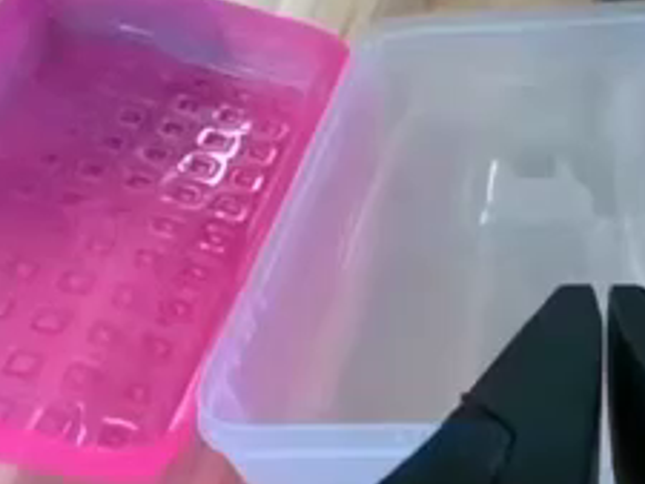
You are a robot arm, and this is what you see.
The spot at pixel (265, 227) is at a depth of 35.6 cm.
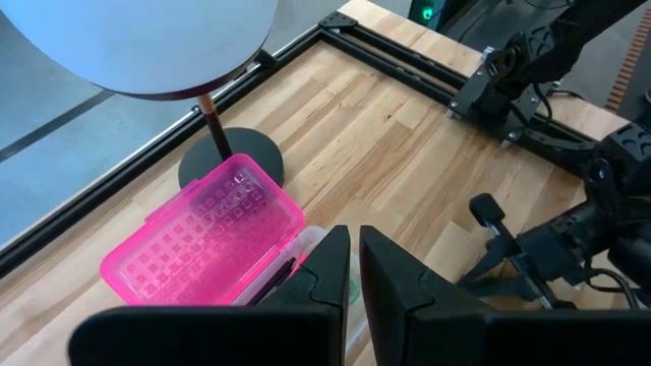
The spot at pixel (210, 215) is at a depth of 43.2 cm.
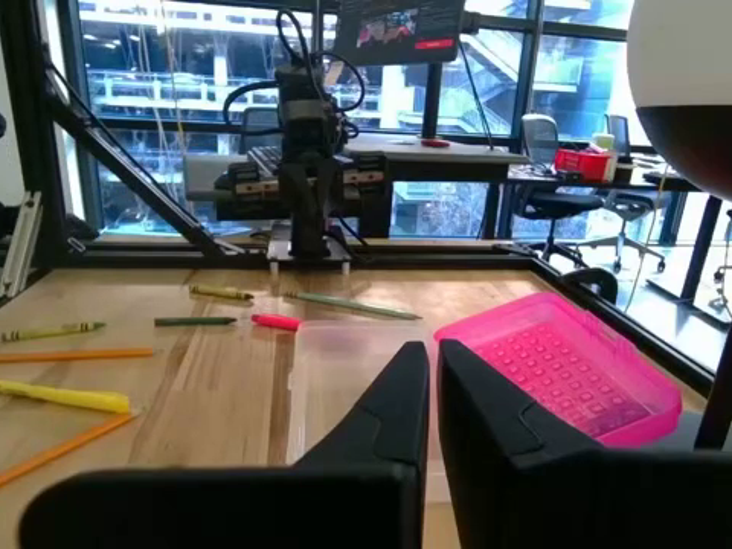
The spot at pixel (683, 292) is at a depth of 320.6 cm.
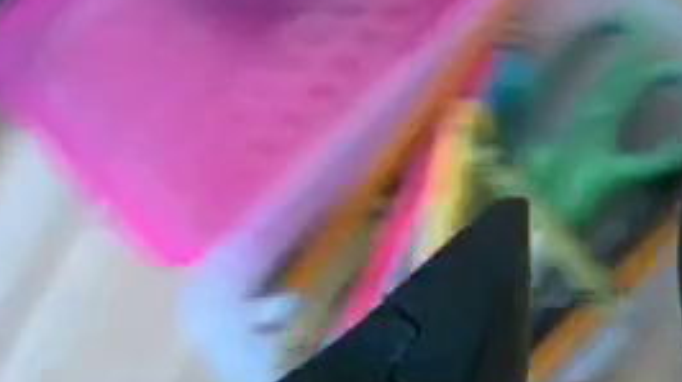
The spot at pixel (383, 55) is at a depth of 36.6 cm.
